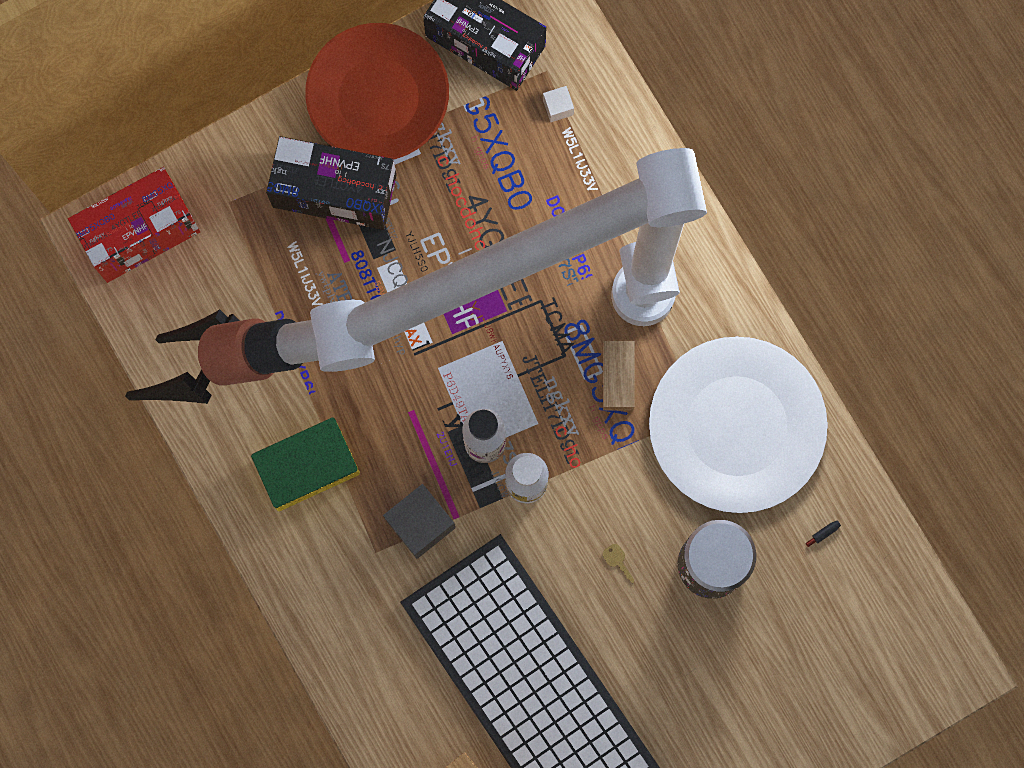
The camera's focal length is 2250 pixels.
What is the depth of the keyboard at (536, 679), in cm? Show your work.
Physical span ≈ 12.9 cm
Opposite edges: (479, 719), (579, 650)
Span in the image = √((579 - 479)² + (719 - 650)²) = 121 px
Depth = focal length · physical span / span in the image = 2250 · 12.9 / 121 = 239.9 cm
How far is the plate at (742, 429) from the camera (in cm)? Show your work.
Physical span ≈ 19.0 cm
Opposite edges: (675, 362), (800, 487)
Span in the image = √((800 - 675)² + (487 - 362)²) = 177 px
Depth = focal length · physical span / span in the image = 2250 · 19.0 / 177 = 241.5 cm
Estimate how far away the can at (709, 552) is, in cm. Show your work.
Physical span ≈ 7.1 cm
Opposite edges: (691, 534), (741, 583)
Span in the image = √((741 - 691)² + (583 - 534)²) = 70 px
Depth = focal length · physical span / span in the image = 2250 · 7.1 / 70 = 228.2 cm
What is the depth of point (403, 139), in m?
2.491
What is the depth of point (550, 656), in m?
2.391
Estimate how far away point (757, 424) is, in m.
2.445
